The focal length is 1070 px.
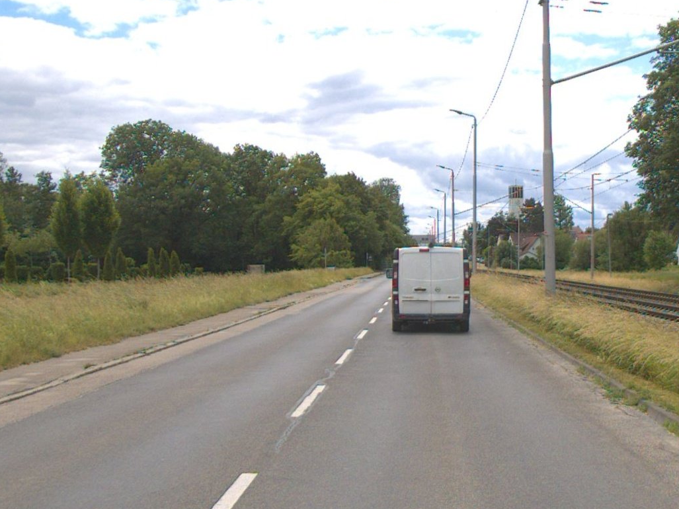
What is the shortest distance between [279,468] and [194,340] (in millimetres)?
15229

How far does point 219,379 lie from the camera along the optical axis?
1512 cm

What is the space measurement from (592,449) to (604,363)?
628 centimetres

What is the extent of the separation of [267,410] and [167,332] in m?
14.4

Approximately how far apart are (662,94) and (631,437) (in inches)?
2212

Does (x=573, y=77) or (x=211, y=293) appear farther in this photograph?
(x=211, y=293)

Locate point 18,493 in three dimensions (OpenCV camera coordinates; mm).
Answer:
(-2231, 1594, 7702)

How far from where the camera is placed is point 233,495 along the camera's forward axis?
284 inches

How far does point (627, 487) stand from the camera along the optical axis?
290 inches

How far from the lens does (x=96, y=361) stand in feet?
58.8

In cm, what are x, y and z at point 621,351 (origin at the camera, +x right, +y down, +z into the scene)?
(414, 136, 1541)

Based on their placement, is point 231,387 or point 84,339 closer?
point 231,387

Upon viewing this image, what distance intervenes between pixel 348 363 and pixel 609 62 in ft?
34.8

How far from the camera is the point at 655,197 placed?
6360 cm

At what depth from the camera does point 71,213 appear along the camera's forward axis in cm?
4845

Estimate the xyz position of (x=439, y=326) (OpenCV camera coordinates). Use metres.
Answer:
(2.48, 1.72, 26.50)

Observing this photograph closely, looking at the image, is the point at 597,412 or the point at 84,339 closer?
the point at 597,412

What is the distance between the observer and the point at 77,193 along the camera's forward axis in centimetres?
4896

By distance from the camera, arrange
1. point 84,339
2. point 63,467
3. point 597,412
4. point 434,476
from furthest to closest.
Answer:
point 84,339 → point 597,412 → point 63,467 → point 434,476

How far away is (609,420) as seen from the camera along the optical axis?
10.5 meters

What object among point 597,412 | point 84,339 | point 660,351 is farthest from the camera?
point 84,339

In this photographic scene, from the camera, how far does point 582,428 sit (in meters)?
10.1

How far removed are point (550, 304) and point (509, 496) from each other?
1341 centimetres
